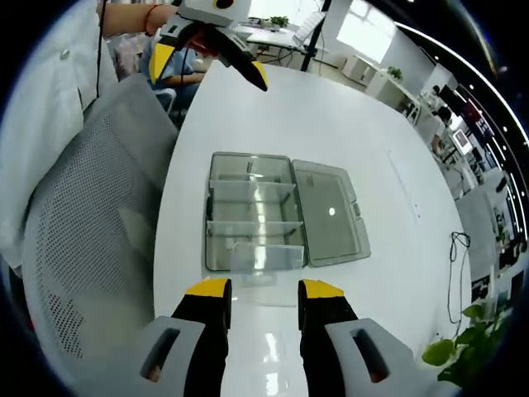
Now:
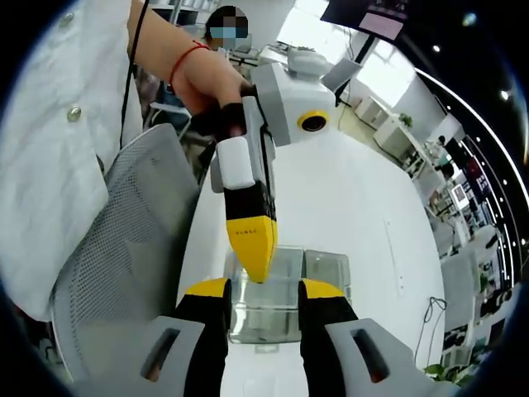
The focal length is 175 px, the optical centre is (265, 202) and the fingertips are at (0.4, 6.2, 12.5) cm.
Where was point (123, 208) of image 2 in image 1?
[100, 144]
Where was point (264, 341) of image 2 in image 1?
[256, 269]
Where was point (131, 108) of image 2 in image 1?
[105, 61]
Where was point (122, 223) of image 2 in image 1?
[99, 160]
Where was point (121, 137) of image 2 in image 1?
[98, 85]
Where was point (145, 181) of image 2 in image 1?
[121, 121]
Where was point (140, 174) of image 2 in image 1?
[116, 116]
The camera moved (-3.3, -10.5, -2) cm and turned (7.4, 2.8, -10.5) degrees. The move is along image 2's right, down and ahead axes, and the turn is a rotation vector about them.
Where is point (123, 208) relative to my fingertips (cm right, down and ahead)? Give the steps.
Match in image 1: (100, 144)
Lens distortion: too large to triangulate
Depth ≈ 16.7 cm
Right of the camera ≈ -17.8 cm
Down from the camera ≈ 0.7 cm
From the fingertips = (right, down, depth) − fingertips = (-17.8, 0.7, 16.7) − (0.4, 6.2, 12.5) = (-18.2, -5.5, 4.2) cm
If I closed now, would that point be between the fingertips? no
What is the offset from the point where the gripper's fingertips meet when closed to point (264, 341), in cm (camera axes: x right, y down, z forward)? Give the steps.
Match in image 1: (256, 269)
Lens distortion: too large to triangulate
Depth ≈ 19.4 cm
Right of the camera ≈ 0.0 cm
Down from the camera ≈ 20.0 cm
From the fingertips = (right, down, depth) − fingertips = (0.0, 20.0, 19.4) − (0.4, 6.2, 12.5) = (-0.4, 13.8, 6.9) cm
If I closed now, would that point be between the fingertips? no
